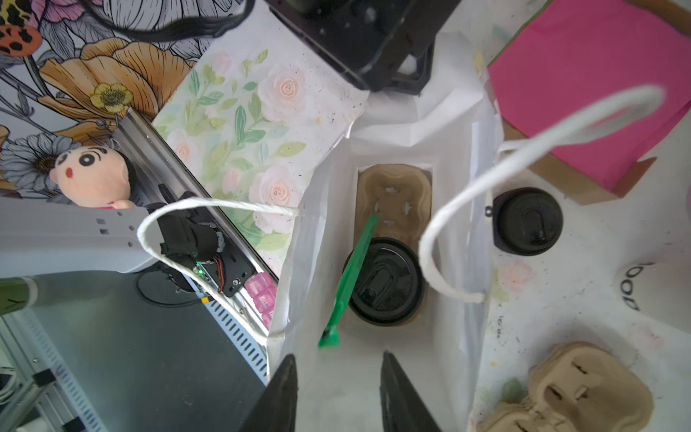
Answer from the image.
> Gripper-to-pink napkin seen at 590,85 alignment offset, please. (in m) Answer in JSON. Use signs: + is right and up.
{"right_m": 0.317, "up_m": 0.099}
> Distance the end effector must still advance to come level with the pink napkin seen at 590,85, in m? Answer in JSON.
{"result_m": 0.290}
